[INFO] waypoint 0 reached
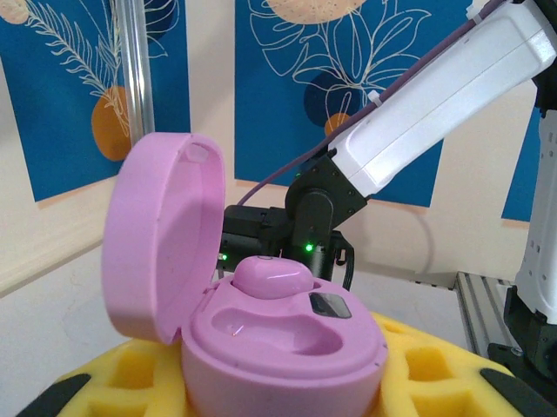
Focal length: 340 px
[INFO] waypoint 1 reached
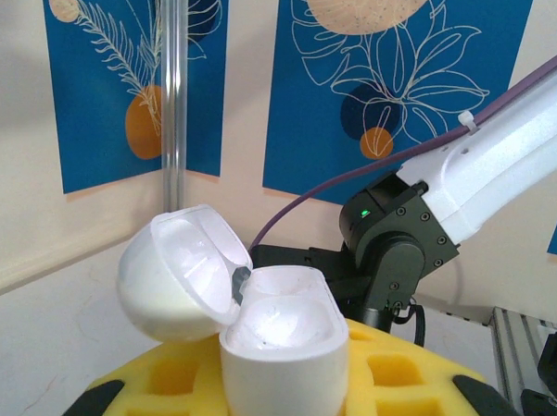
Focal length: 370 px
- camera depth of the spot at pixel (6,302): 550 millimeters.
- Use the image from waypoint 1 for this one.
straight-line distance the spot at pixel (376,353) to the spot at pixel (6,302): 654 millimeters.
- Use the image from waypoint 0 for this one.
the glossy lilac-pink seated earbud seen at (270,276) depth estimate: 84 millimeters.
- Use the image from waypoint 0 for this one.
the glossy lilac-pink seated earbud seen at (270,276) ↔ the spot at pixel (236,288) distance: 10 millimeters.
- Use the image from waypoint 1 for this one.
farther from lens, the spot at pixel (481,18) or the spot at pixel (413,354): The spot at pixel (481,18).
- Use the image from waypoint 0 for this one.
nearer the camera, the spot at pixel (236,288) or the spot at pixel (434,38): The spot at pixel (236,288).
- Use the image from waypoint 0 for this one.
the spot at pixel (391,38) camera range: 596 millimeters.
